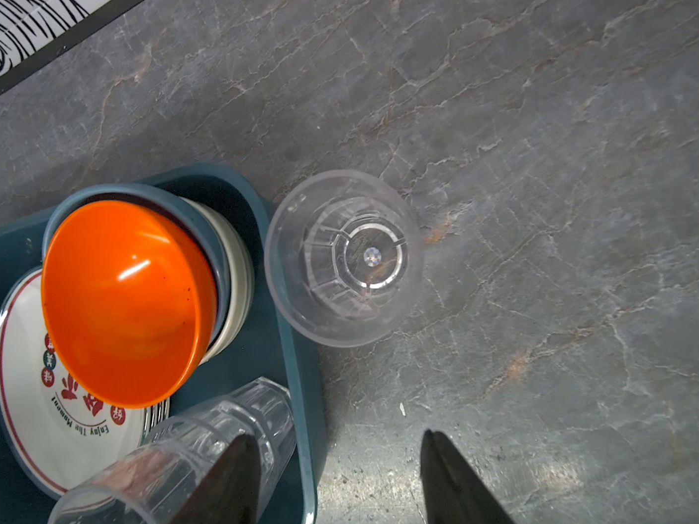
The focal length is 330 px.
Question: Say the move that gets the fingers lined up with the blue bowl @ (x=139, y=194). In mm, please. Count left and down as positive.
Answer: (+108, -34)

Question: The orange bowl @ (x=129, y=289): still ahead of the fingertips after they advance 60 mm in the direction they face? Reply YES or NO.
Answer: YES

Question: Where's the orange bowl @ (x=129, y=289) relative to the claw, left or right?
Answer: left

Question: Quick check: fingertips to the blue bowl @ (x=139, y=194), along the approach axis, how far, in mm?
Answer: 121

